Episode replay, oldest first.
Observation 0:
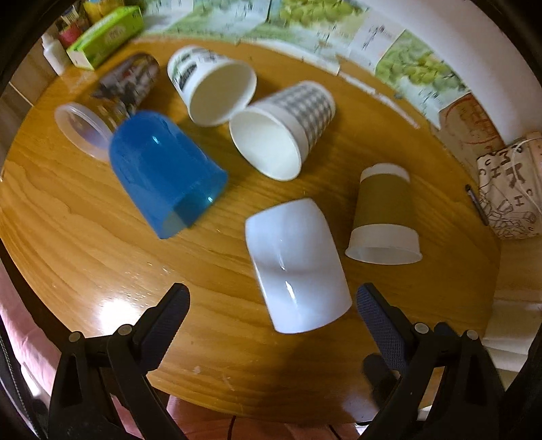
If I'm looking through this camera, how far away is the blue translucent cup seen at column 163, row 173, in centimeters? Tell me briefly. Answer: 12.2 centimetres, roughly.
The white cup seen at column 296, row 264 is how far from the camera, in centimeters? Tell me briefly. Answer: Around 13.7 centimetres.
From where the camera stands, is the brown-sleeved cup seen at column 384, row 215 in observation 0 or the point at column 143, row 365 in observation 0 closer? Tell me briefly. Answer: The point at column 143, row 365 in observation 0, it seems.
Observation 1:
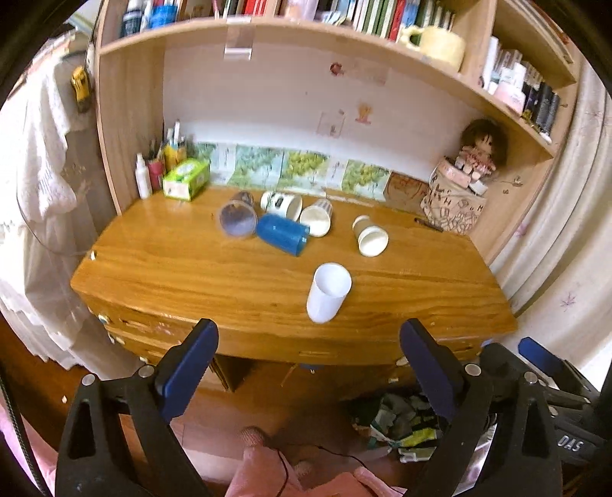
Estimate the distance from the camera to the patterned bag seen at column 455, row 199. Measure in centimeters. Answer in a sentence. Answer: Its depth is about 63.2 centimetres.
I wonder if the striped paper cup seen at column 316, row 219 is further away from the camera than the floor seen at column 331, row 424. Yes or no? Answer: no
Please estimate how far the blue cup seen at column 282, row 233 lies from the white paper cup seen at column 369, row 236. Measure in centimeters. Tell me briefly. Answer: Close to 19.7 centimetres.
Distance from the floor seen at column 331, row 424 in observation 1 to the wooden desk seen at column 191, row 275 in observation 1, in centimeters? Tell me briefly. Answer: About 89.4 centimetres apart.
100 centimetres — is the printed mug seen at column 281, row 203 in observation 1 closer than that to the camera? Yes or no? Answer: yes
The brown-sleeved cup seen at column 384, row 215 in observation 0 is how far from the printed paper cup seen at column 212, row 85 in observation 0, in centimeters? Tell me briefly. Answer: About 17.7 centimetres apart.
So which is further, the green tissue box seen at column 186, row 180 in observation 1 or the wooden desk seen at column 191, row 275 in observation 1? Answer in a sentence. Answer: It would be the green tissue box.
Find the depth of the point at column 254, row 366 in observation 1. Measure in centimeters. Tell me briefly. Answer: Looks like 98.8 centimetres.
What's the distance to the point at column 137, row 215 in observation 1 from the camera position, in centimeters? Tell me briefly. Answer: 50.3 centimetres, roughly.
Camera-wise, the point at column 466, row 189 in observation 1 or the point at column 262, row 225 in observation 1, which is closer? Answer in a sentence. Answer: The point at column 262, row 225 in observation 1 is the nearer one.
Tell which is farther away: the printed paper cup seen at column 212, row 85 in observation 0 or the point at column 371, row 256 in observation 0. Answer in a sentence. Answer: I think the point at column 371, row 256 in observation 0.
